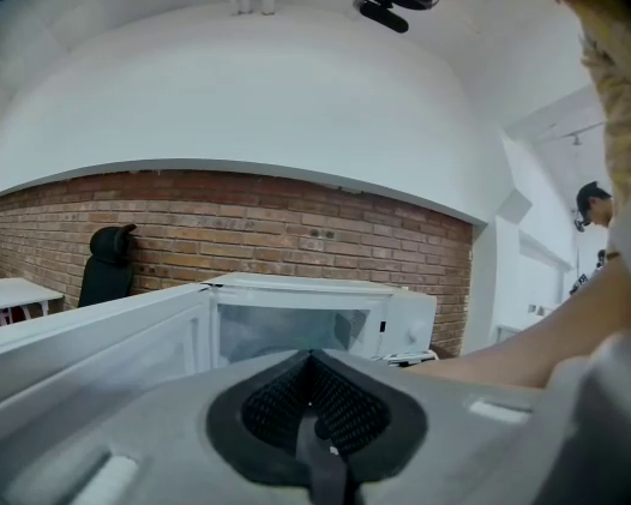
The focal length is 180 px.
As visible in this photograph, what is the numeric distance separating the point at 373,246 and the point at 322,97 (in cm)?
78.2

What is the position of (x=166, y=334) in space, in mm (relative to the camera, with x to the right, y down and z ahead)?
(-160, 85, 149)

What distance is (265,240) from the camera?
786 mm

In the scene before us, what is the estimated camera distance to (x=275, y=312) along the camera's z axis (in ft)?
1.835

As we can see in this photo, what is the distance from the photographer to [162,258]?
682mm

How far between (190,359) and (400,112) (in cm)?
131.2

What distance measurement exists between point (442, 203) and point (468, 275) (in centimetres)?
61.4

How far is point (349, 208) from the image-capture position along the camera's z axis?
0.883m

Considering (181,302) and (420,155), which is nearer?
(181,302)

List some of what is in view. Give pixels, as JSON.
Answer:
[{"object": "microwave", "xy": [312, 314]}]

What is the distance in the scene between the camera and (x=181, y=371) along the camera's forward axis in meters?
0.181

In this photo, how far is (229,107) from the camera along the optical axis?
2.115ft

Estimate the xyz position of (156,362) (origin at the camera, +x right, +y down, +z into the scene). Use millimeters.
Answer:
(-167, 113, 132)

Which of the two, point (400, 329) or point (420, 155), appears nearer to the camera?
point (400, 329)

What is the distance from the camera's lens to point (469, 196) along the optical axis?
914 mm

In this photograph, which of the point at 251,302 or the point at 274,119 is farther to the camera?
the point at 274,119

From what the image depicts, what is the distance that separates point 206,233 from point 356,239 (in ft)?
2.296

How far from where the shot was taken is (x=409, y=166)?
814 millimetres
